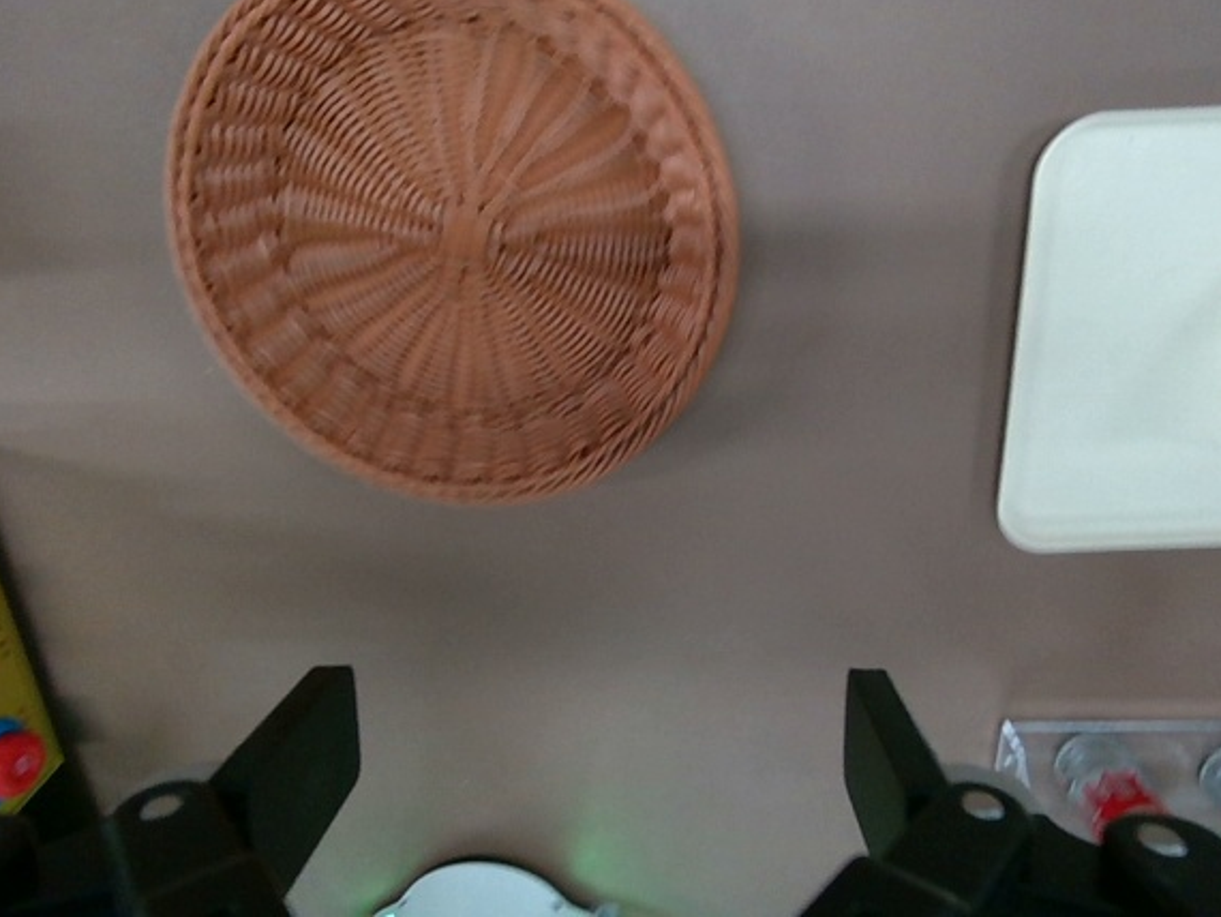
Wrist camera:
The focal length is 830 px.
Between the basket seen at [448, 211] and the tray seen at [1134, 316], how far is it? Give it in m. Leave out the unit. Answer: 0.398
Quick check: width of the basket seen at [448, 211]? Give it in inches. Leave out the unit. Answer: 11.3
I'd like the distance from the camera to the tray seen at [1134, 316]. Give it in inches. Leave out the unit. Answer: 19.0
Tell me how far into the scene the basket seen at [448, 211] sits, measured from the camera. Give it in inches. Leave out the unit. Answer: 18.0
